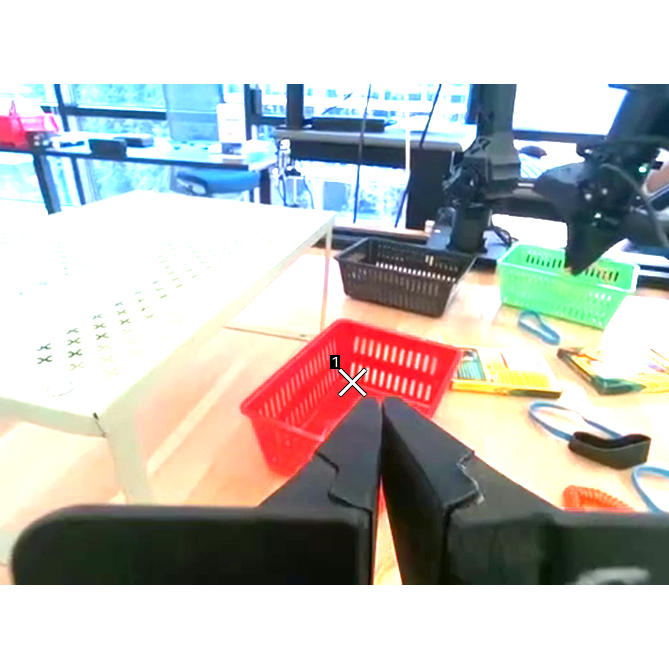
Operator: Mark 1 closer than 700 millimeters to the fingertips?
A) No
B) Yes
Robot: B)
